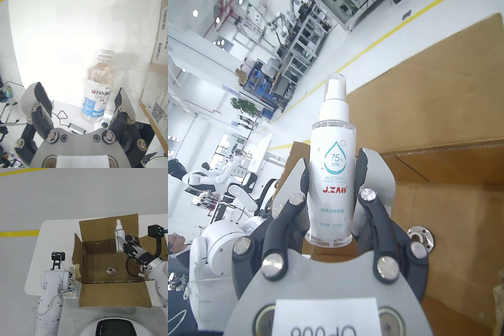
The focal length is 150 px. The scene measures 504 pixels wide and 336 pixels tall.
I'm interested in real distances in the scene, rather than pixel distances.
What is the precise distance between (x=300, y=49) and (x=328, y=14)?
4.189ft

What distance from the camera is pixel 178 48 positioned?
372.5 cm

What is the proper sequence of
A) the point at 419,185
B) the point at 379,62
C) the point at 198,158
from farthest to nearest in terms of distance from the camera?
the point at 198,158, the point at 379,62, the point at 419,185

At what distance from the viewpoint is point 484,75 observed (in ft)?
0.439

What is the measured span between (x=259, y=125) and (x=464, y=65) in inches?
272.68

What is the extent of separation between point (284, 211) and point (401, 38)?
2195 millimetres

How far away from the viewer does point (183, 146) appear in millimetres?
5383

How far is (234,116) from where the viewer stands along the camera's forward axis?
5968 millimetres

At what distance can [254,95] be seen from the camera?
496.8cm

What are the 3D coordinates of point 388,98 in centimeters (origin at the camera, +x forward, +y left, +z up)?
(21.5, -7.4, 10.0)

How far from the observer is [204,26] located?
454.0 centimetres

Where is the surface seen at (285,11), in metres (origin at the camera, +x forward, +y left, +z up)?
(3.991, 1.479, 4.553)

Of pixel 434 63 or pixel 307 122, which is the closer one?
pixel 434 63

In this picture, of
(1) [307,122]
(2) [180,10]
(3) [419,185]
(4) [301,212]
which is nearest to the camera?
(4) [301,212]

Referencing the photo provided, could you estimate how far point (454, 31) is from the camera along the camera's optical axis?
3.565 feet

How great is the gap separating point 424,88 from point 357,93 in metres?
0.104

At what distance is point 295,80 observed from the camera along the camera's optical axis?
4911 millimetres

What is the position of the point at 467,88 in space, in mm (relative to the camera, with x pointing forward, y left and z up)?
(149, -137, 82)

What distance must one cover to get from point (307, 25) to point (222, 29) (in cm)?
312.0

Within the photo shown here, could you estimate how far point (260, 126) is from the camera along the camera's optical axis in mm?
6016

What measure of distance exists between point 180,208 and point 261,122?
4.232m

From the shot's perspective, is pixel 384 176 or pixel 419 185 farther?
pixel 419 185

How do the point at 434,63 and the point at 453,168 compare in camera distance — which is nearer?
the point at 434,63
